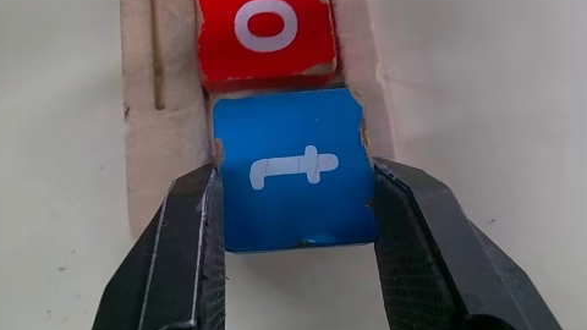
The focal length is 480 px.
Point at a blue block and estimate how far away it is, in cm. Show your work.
Location: (296, 165)
Edge pixels: (287, 93), (302, 246)
Size in pixels = √((302 − 287)² + (246 − 93)²) = 154 px
True size ≈ 3.1 cm
Depth = focal length × true size ÷ size in pixels = 480 × 3.1 ÷ 154 = 9.7 cm
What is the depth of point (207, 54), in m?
0.114
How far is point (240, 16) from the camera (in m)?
0.115
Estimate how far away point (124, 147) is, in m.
0.119
